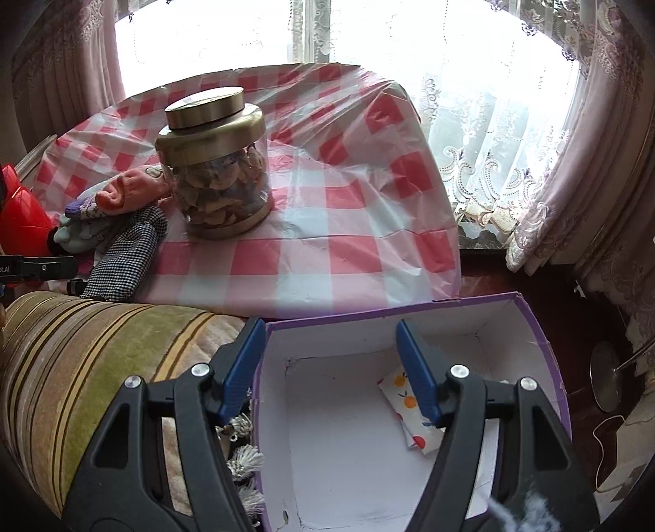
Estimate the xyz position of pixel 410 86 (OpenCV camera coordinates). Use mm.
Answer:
(247, -524, 628)

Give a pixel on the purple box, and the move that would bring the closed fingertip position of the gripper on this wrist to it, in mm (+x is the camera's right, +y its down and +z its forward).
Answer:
[409,311], offset (77, 19, 107)

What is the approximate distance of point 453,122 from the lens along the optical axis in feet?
2.323

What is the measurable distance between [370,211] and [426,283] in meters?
0.125

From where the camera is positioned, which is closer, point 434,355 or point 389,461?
point 434,355

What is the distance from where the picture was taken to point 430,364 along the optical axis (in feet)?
0.258

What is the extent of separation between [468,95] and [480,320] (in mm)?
738

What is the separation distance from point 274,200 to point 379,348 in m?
0.253

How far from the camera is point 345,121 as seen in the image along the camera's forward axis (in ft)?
1.271

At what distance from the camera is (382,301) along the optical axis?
25.3cm

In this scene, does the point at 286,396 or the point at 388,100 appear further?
the point at 388,100

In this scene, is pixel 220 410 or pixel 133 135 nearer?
pixel 220 410

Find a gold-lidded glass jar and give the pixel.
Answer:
(217, 164)

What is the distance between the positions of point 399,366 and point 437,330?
0.069 m

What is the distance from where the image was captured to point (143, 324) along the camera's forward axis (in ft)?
0.542

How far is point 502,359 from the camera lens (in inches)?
11.01

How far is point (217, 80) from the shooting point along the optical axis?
0.521m

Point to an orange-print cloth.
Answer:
[405, 397]

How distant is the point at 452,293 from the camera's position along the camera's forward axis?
11.22 inches

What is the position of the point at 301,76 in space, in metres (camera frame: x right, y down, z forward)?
(-0.079, -0.464, 0.530)
